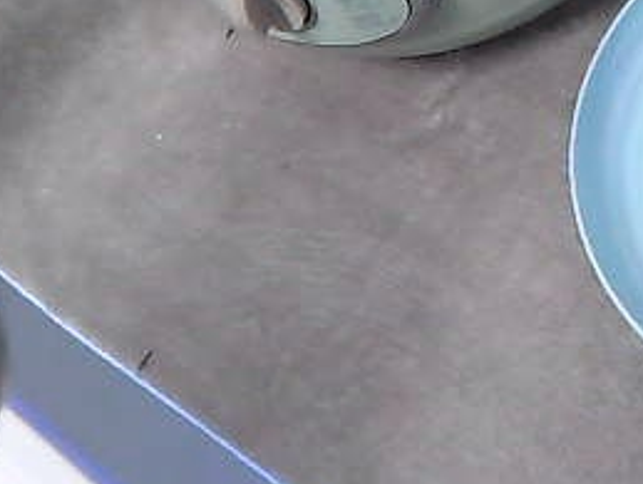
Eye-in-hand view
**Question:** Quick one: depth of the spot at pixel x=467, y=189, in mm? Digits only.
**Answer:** 443

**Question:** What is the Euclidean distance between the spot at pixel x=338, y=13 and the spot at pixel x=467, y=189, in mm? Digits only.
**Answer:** 90

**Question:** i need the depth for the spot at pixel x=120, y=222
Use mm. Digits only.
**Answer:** 525

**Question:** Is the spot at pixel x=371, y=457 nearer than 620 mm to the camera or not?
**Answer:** yes

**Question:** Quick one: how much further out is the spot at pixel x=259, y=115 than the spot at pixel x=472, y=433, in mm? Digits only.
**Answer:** 98

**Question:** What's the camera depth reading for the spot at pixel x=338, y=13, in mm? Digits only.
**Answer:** 406

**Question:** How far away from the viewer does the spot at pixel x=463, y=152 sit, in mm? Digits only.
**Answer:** 450

